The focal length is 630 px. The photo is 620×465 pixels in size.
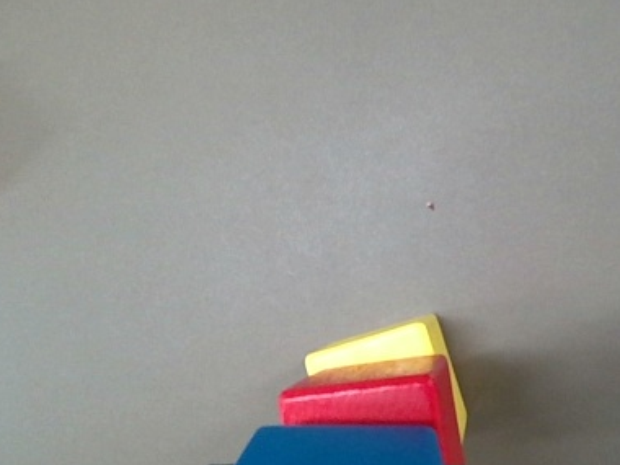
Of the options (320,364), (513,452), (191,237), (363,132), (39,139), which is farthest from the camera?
(39,139)

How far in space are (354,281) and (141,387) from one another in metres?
0.119

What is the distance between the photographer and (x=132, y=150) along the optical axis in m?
0.322

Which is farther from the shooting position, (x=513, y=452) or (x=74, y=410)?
(x=74, y=410)

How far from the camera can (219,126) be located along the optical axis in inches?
12.22

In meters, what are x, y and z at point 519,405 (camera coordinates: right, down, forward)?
(0.092, 0.076, 0.264)

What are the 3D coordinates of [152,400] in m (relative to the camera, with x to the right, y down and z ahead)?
(-0.076, 0.082, 0.312)

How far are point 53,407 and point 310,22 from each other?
0.228 metres

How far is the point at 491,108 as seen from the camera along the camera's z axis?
10.82 inches

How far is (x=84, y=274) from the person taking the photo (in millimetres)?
326

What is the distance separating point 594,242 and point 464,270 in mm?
57

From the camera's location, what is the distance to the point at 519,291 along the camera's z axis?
26.7 centimetres

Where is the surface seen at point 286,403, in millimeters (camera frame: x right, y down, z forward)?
(-7, 51, 188)

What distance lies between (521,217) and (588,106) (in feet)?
0.182

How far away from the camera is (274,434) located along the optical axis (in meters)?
0.162

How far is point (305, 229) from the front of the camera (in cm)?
29.5

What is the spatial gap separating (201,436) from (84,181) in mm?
138

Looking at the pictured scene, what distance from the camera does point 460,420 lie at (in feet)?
0.837

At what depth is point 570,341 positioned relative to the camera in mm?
259

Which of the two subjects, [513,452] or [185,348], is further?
[185,348]

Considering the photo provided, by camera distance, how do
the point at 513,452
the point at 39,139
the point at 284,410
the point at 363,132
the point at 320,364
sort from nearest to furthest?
1. the point at 284,410
2. the point at 320,364
3. the point at 513,452
4. the point at 363,132
5. the point at 39,139

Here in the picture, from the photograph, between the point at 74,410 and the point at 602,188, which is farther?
the point at 74,410

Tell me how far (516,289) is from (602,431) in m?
0.071
